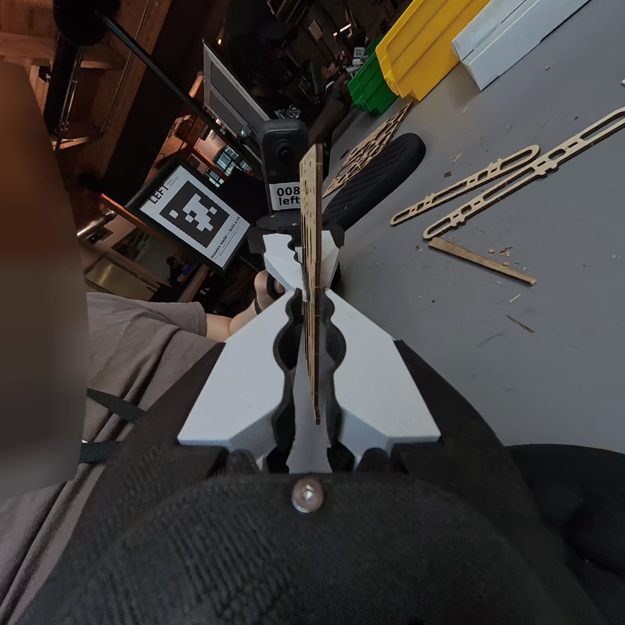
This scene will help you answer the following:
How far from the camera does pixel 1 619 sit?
167 millimetres

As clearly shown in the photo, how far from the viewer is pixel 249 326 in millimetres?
103

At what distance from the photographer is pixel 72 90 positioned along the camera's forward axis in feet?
10.237

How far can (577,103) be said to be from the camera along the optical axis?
190 millimetres

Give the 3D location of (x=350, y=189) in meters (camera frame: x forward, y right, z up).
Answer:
(0.419, 0.061, 0.196)

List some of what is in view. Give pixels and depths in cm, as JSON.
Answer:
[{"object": "green bin", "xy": [372, 88], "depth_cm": 64.1}, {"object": "stick", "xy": [480, 260], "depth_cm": 17.2}]

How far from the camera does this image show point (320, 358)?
0.246 m

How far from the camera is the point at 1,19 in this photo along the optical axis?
2542mm

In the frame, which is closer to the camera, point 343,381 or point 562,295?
point 343,381

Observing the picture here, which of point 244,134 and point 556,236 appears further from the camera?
point 244,134

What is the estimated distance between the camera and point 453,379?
0.144 m

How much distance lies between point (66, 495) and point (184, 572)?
26.2 cm

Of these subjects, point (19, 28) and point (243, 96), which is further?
point (19, 28)

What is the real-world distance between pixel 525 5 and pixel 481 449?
59.4cm

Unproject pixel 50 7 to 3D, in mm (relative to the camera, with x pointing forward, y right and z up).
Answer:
(2866, -2859, 3329)

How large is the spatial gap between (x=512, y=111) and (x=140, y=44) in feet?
19.319

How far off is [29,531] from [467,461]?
11.85 inches

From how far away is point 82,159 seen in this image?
4.835 metres
